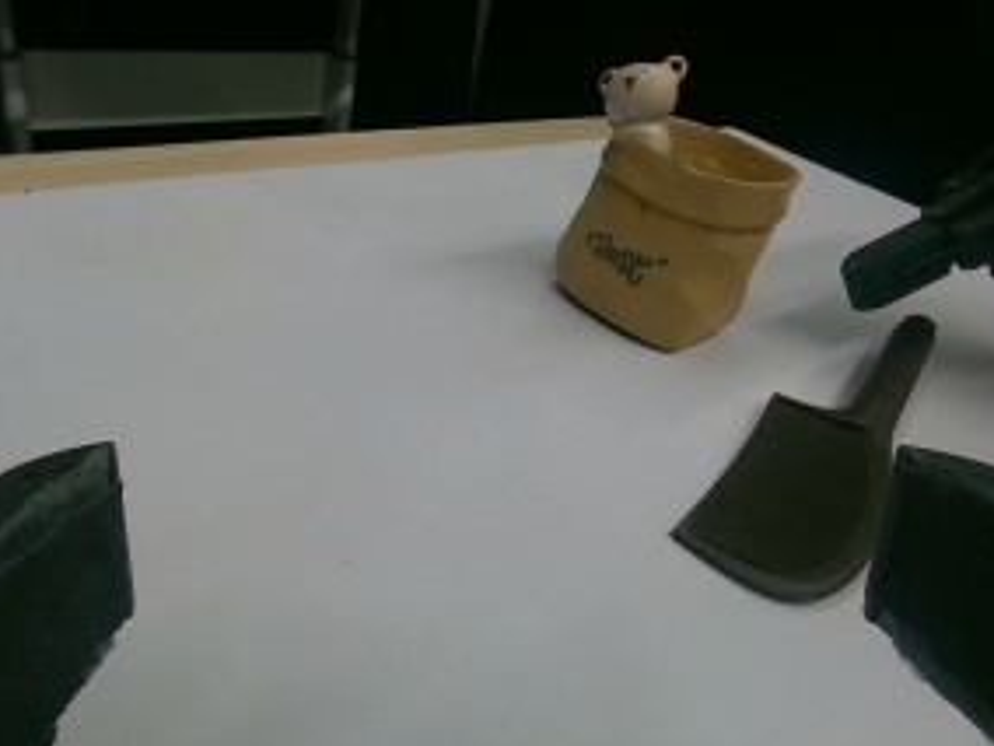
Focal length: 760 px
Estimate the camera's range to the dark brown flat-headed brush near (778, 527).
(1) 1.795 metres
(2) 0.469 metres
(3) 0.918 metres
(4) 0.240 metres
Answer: 4
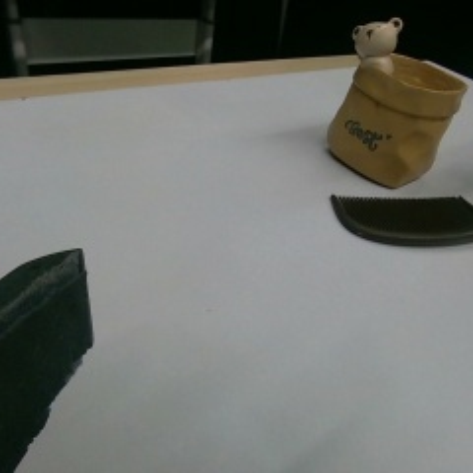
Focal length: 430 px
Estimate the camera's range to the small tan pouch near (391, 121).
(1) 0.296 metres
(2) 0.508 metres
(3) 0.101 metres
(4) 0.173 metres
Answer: 1
